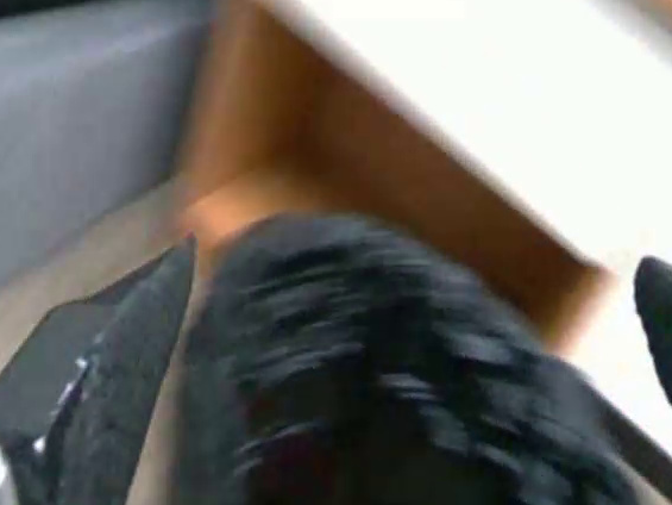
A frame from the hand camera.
Input: Is it pixel 14,142 or pixel 628,394 that's farther from the camera?
Output: Pixel 628,394 sits farther back.
Input: What's the camera depth reading for pixel 187,88, in cm?
Output: Depth: 74.4 centimetres.
Input: Which has the lower depth value, pixel 158,173 or pixel 426,107?
Output: That's pixel 426,107.
Input: Can you tell how far pixel 165,189 is from the camera, in cm?
Output: I'd say 78.1 centimetres.
Input: Tell me the distance between pixel 374,118 and pixel 158,173. Use cm.
Output: roughly 29.9 centimetres
Input: How far away from the viewer does pixel 374,118 sit, in cm?
Output: 83.4 centimetres from the camera.
Input: How far is pixel 426,107 to pixel 14,142, in cm?
Output: Roughly 35.1 centimetres in a straight line.
